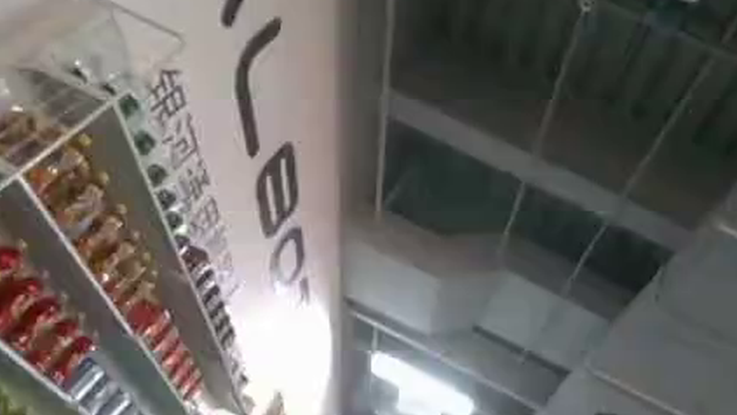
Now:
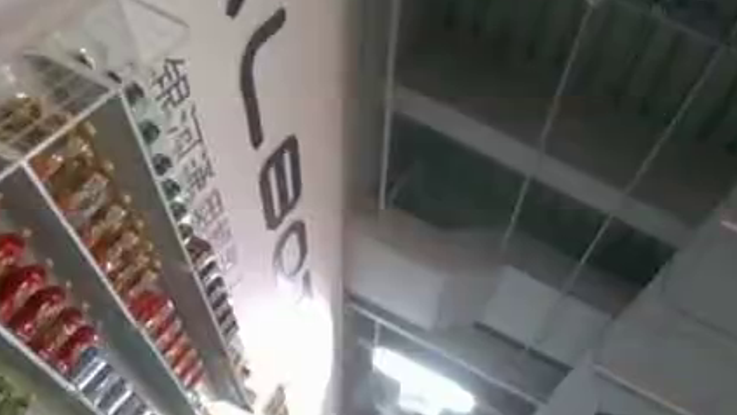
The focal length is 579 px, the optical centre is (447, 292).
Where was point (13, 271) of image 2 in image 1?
[9, 283]
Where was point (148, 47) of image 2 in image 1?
[143, 59]
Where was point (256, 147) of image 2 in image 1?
[252, 155]
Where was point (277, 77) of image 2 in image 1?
[273, 85]
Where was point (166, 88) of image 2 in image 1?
[161, 98]
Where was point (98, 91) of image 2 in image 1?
[93, 103]
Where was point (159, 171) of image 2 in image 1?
[154, 182]
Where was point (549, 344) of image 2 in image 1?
[547, 348]
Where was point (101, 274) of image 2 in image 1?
[98, 285]
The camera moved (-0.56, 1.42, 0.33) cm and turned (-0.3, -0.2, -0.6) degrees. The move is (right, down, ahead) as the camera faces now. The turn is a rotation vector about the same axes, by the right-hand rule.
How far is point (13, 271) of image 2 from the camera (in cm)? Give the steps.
In image 1: (9, 283)
Lens distortion: small
Without the rotation = (9, 283) rotated by (0.3, 0.2, 0.6) degrees = (12, 275)
Parallax in y = 275 - 271 = 4 px, too small to triangulate
Depth by eye ≈ 171.2 cm
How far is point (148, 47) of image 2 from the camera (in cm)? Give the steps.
In image 1: (143, 59)
Lens distortion: small
Without the rotation = (143, 59) rotated by (0.3, 0.2, 0.6) degrees = (147, 53)
Parallax in y = 53 - 47 = 6 px, too small to triangulate
Depth by eye ≈ 201.3 cm
